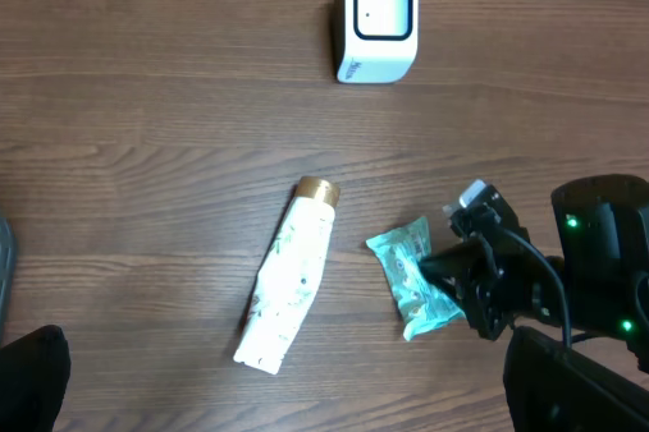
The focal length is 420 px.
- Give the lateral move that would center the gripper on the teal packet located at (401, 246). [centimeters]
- Something like 14.1 centimetres to the right.
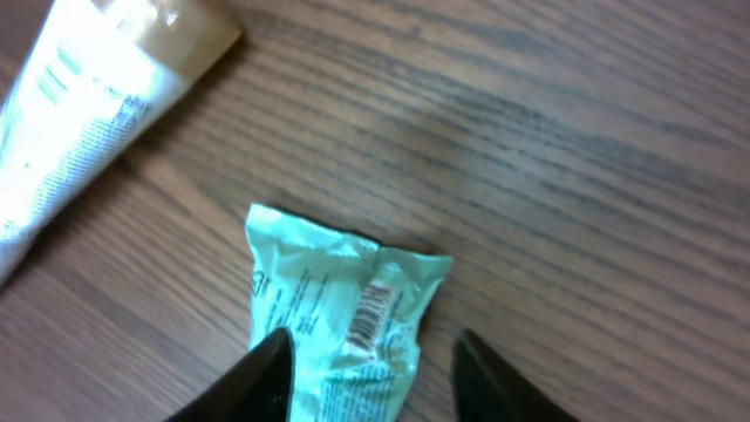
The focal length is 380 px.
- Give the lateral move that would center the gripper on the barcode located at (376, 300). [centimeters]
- Something like 0.2 centimetres to the right.
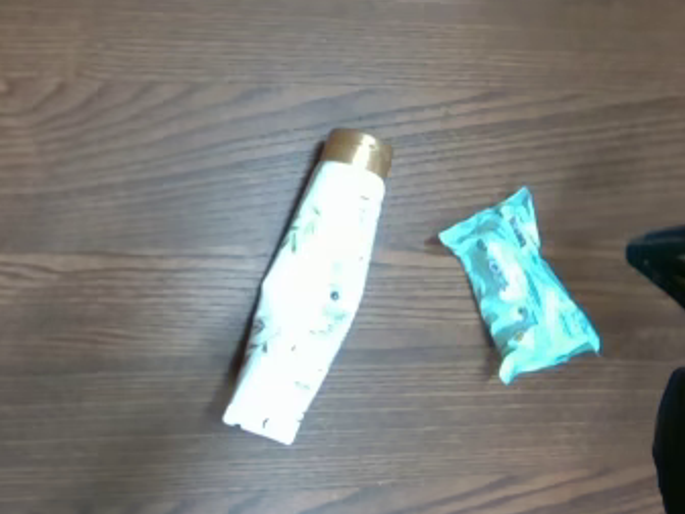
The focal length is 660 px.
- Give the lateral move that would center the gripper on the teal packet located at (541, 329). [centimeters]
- Something like 17.3 centimetres to the right.
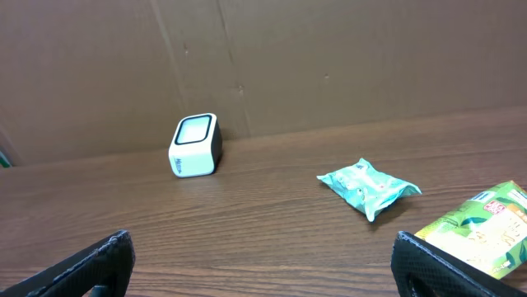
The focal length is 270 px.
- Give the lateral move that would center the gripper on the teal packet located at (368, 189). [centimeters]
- Something like 13.9 centimetres to the right.
